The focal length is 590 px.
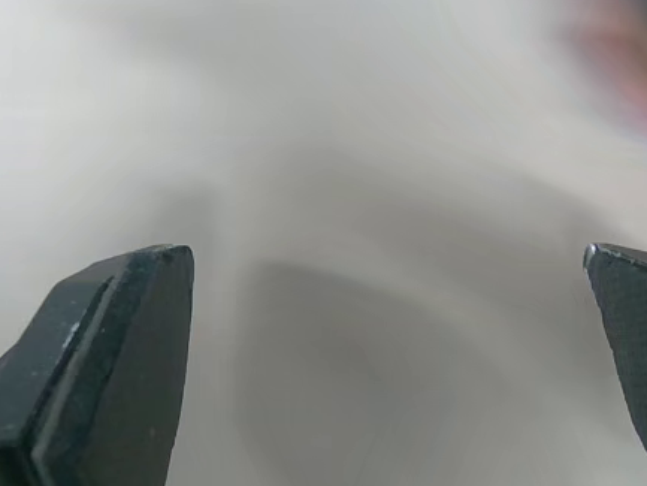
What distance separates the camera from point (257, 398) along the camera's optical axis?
95mm

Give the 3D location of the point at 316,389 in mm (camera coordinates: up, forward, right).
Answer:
(-24, 96, -1)

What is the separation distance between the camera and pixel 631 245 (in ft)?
0.34

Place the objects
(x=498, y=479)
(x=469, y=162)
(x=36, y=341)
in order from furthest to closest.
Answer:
1. (x=469, y=162)
2. (x=498, y=479)
3. (x=36, y=341)

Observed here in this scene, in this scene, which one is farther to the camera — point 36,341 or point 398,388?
point 398,388

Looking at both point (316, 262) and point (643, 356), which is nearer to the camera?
point (643, 356)

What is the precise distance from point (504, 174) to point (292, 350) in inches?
2.03

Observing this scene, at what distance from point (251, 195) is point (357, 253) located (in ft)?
0.08

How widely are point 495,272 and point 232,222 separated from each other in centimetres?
4.9

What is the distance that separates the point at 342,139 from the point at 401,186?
0.01 metres

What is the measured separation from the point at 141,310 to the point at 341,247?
0.04 metres

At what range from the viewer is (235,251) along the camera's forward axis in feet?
0.35

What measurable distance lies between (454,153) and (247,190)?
1.61 inches

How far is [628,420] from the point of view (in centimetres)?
8.8

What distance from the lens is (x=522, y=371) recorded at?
0.09 meters

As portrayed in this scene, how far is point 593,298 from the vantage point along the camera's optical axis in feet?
0.32

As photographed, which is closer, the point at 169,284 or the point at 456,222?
the point at 169,284

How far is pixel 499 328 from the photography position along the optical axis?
3.85 inches

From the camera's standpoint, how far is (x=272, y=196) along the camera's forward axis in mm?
112

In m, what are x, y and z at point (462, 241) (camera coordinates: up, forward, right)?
(0.000, 0.106, 0.025)

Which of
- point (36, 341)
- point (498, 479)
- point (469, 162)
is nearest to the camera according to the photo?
point (36, 341)

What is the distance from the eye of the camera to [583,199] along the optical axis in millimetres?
107

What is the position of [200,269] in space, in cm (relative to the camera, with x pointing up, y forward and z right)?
(-0.5, 10.6, -2.2)
